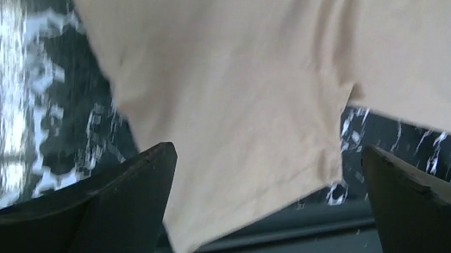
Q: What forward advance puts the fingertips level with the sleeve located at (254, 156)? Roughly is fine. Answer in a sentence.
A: Only counting the approach direction, the sleeve located at (254, 156) is forward of the fingertip plane by 0.08 m.
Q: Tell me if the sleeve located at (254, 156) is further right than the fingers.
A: No
